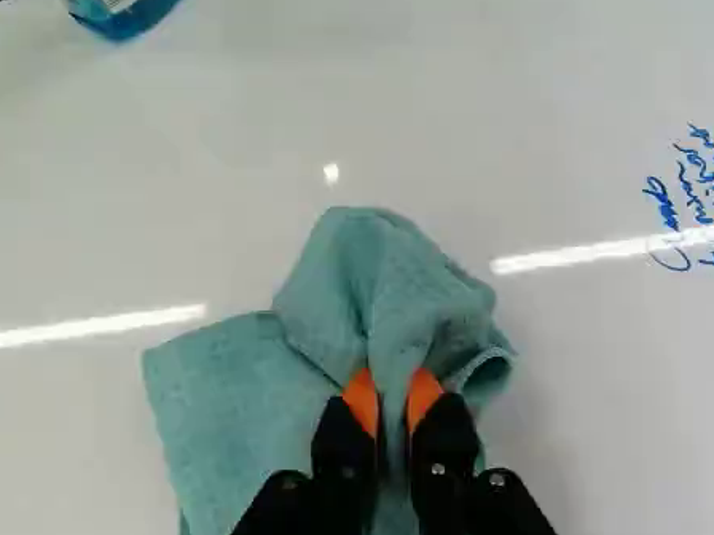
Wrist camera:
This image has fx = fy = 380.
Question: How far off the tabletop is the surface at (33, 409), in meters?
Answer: 0.000 metres.

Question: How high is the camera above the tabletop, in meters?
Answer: 0.215 metres.

